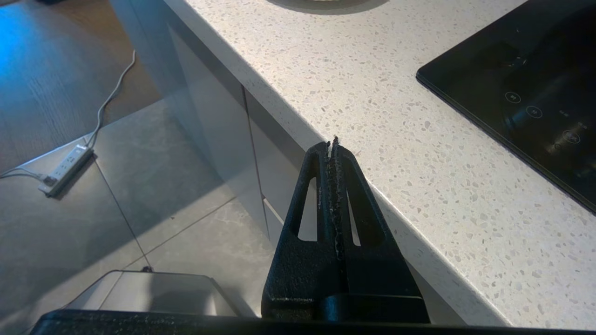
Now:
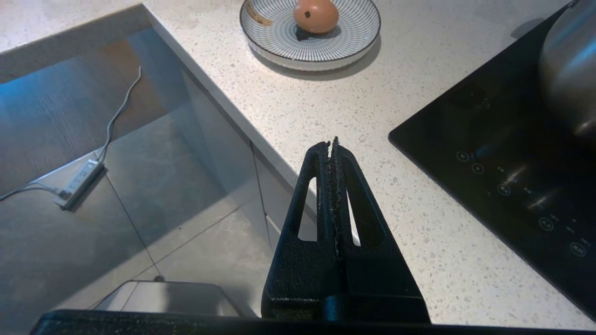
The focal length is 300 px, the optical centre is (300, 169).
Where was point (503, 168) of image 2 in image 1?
[567, 113]
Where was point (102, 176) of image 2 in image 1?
[91, 163]
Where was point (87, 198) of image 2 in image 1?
[74, 186]
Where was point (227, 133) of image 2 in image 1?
[219, 97]
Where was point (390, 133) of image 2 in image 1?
[418, 72]
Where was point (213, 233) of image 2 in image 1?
[208, 223]
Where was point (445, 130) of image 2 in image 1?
[487, 68]
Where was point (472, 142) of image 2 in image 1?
[523, 83]
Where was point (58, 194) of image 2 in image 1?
[43, 180]
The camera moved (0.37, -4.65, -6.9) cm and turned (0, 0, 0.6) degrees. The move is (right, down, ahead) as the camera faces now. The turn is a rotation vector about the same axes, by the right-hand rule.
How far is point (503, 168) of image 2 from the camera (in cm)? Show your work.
In image 1: (567, 113)
Lens distortion: small
Corrected for the turn = (567, 113) rotated by (0, 0, -0.6) degrees = (566, 110)
Shift in x = 566 - 503 = 63 px
Pixels from centre = 566 - 300 = 266 px
Depth = (focal length × move right - pixels from centre × move ahead) / shift = (300 × 0.37 - 266 × (-6.9)) / 63 = (111 - (-1835.4)) / 63 = 1946.4 / 63 = 30.9 cm
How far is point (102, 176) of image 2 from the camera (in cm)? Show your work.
In image 1: (91, 163)
Lens distortion: small
Corrected for the turn = (91, 163) rotated by (0, 0, -0.6) degrees = (91, 165)
Shift in x = 91 - 102 = -11 px
Pixels from centre = 91 - 300 = -209 px
Depth = (focal length × move right - pixels from centre × move ahead) / shift = (300 × 0.37 - (-209) × (-6.9)) / (-11) = (111 - 1442.1) / (-11) = -1331.1 / (-11) = 121.0 cm
